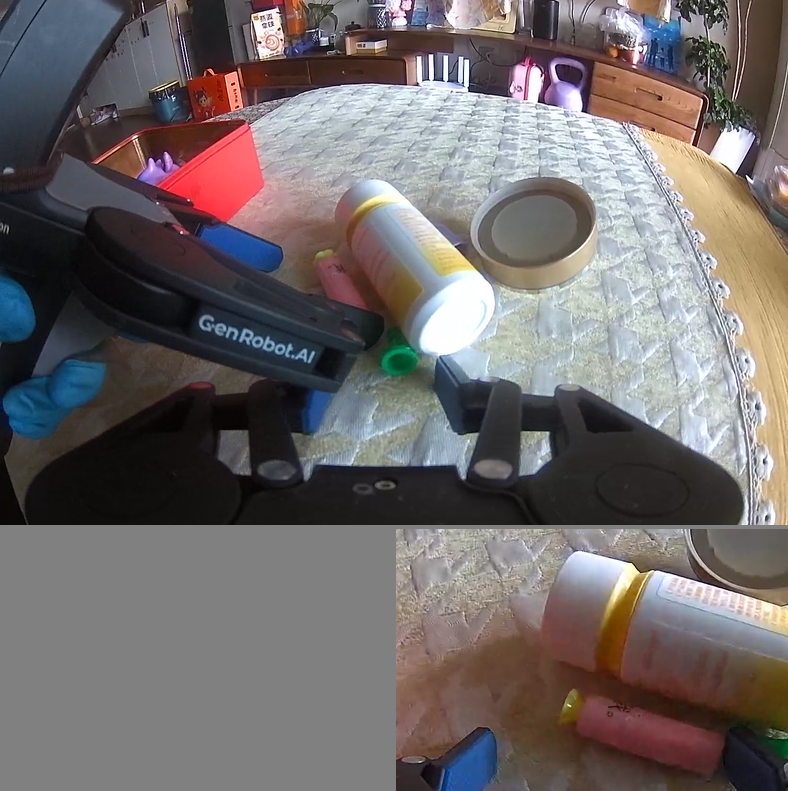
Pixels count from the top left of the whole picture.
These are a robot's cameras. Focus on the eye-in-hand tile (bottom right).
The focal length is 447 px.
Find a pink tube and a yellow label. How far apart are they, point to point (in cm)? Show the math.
Pink tube: at (651, 738), depth ≈ 15.3 cm
Yellow label: at (693, 642), depth ≈ 14.7 cm
Difference across the image ≈ 3.6 cm
Depth difference = 15.3 - 14.7 = 0.6 cm
Total distance = √(difference across the image² + depth difference²) = √(3.6² + 0.6²) = 3.6 cm
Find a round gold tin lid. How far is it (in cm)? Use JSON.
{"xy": [761, 529], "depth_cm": 20.6}
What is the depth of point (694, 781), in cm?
15.4
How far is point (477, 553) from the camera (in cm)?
23.2
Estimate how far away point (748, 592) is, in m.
0.193
